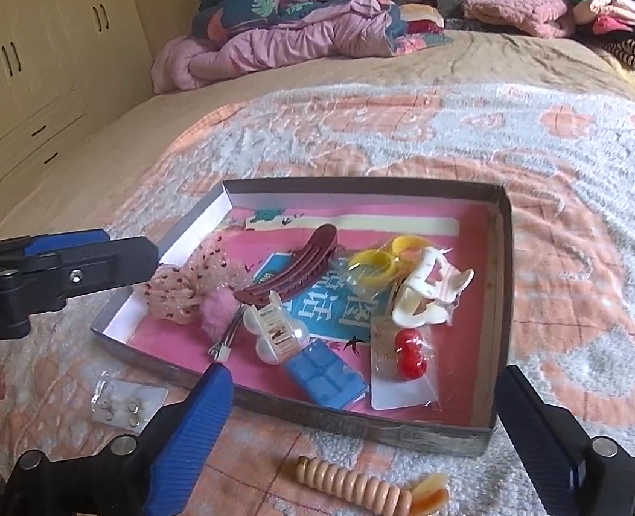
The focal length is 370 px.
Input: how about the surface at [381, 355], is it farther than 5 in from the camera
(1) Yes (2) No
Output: (1)
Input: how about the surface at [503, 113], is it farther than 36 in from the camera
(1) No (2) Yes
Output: (1)
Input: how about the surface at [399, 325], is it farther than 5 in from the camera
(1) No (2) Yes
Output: (2)
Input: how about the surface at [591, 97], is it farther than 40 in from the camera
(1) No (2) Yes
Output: (1)
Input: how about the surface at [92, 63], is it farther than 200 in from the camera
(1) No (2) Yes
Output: (1)
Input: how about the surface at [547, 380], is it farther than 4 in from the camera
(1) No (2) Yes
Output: (2)
